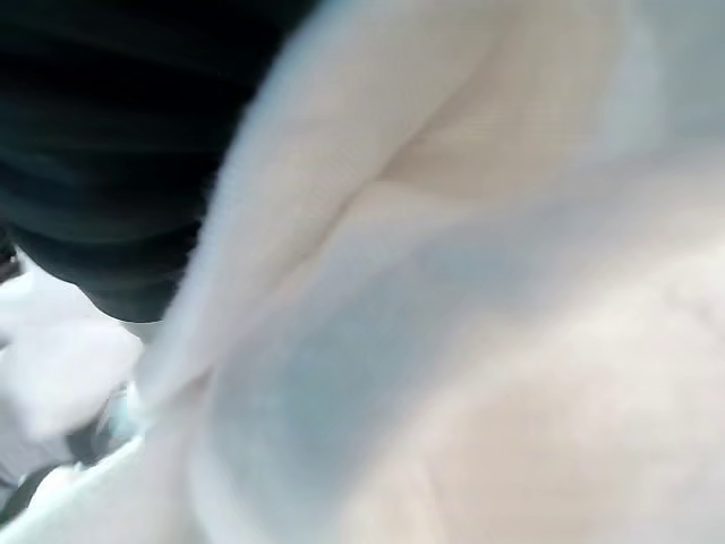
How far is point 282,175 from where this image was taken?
70 mm

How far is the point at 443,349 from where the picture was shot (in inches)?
3.15

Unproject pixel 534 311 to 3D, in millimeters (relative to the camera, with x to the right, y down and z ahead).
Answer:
(49, 6, 93)

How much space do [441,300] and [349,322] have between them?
21 millimetres

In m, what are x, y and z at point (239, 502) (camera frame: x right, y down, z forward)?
(-0.018, 0.037, 0.063)

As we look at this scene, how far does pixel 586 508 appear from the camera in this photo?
0.267 feet

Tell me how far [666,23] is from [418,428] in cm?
13.7

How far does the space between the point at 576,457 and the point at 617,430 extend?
18mm

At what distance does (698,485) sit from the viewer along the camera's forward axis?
8.6 centimetres

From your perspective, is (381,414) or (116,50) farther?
(381,414)

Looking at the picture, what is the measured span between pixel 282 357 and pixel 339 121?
0.045 meters

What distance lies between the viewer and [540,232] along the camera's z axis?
0.303 feet

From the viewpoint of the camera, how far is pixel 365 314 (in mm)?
80

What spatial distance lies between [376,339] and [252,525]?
0.138ft

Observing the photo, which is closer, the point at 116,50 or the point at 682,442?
the point at 116,50

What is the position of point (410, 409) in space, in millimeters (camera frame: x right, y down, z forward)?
(14, 25, 75)

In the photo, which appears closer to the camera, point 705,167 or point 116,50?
point 116,50

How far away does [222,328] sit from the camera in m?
0.080

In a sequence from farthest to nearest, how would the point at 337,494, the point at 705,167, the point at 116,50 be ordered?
the point at 705,167
the point at 337,494
the point at 116,50

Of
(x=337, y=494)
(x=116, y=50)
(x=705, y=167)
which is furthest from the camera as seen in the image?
(x=705, y=167)

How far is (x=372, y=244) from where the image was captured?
0.080m

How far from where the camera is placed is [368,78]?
64 mm

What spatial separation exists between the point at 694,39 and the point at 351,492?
15.0cm
